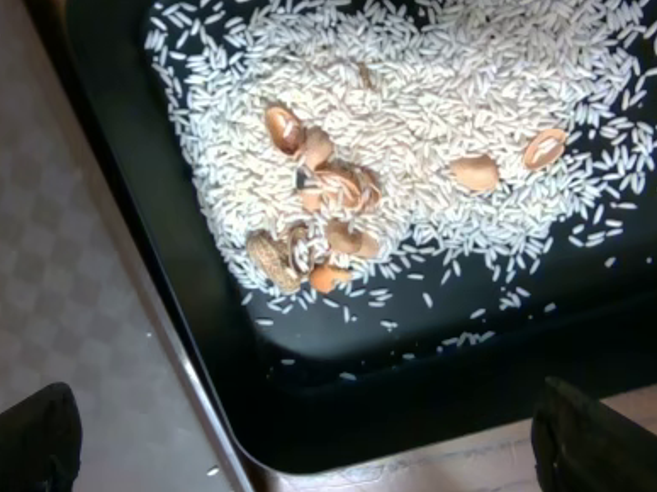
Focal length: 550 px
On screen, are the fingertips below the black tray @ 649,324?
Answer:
yes
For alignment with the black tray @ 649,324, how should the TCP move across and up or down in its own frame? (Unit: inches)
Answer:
right 5.3 in; down 1.9 in
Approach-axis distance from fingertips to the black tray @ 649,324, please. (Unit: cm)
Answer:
about 10.2 cm
